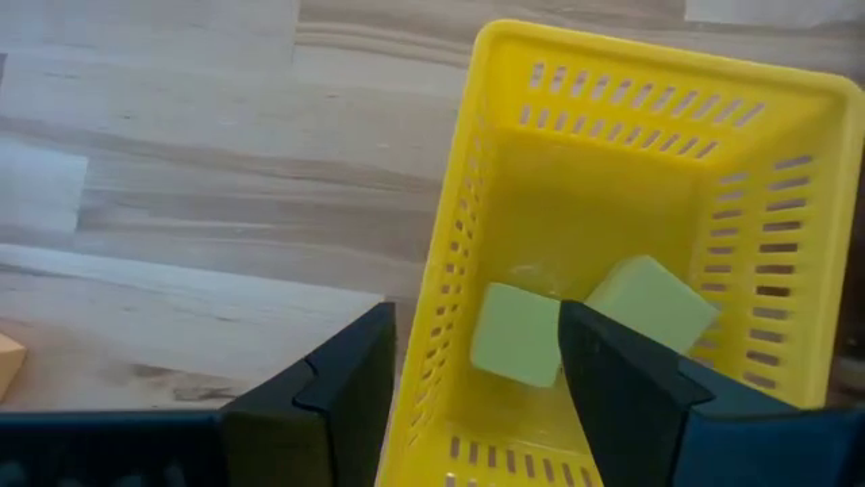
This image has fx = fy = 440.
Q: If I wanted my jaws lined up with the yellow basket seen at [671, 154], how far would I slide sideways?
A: Looks like 82 millimeters to the right.
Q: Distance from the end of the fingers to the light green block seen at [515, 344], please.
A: approx 47 millimeters
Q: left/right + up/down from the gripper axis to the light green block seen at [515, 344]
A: It's 15 millimeters to the right and 29 millimeters down.
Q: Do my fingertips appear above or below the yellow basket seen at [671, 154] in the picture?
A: In the picture, the fingertips are below the yellow basket seen at [671, 154].
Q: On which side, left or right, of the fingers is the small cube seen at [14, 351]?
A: Going by the photo, left.
